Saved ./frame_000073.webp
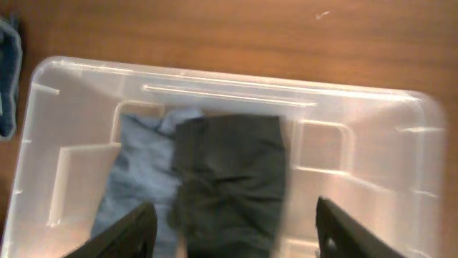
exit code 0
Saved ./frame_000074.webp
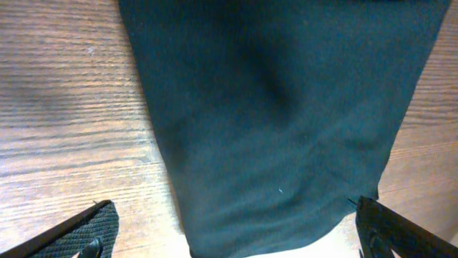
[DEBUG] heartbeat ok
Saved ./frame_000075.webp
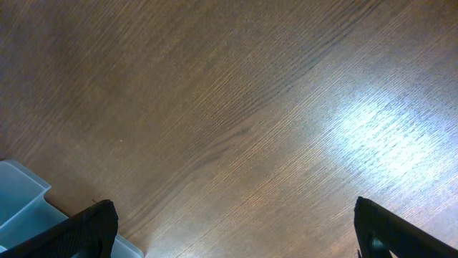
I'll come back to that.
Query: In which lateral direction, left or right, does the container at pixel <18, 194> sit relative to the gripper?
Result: Left
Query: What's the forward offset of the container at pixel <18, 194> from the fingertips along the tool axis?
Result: Around 6.6 inches
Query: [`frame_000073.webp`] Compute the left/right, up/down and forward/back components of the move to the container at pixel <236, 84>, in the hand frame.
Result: 0.3 inches to the right, 0.7 inches up, 5.8 inches forward
